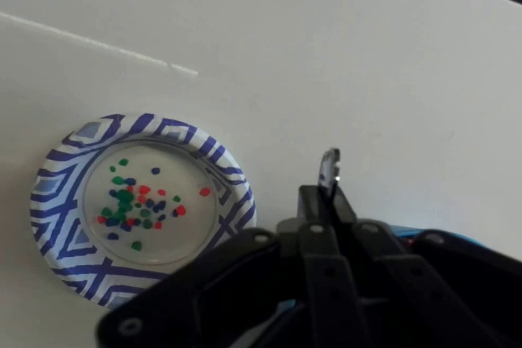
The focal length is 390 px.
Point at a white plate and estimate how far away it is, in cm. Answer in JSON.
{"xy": [49, 209], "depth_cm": 26.0}
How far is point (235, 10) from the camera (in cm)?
25.7
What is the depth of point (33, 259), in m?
0.313
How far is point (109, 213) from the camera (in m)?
0.294
